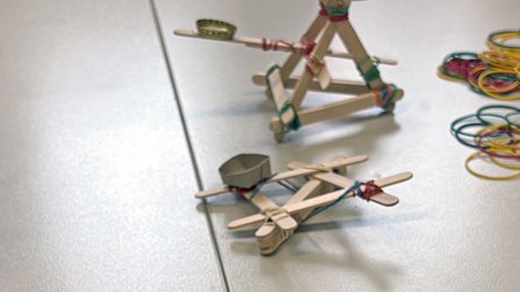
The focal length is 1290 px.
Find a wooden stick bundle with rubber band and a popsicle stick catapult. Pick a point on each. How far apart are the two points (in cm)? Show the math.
Wooden stick bundle with rubber band: at (300, 200), depth ≈ 88.2 cm
Popsicle stick catapult: at (316, 67), depth ≈ 97.1 cm
Offset across the image ≈ 8.8 cm
Depth offset = 97.1 − 88.2 = 8.9 cm
Distance = √(offset across the image² + depth offset²) = √(8.8² + 8.9²) = 12.5 cm
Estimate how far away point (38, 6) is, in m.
1.175
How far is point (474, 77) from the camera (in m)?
1.026
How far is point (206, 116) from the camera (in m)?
0.981
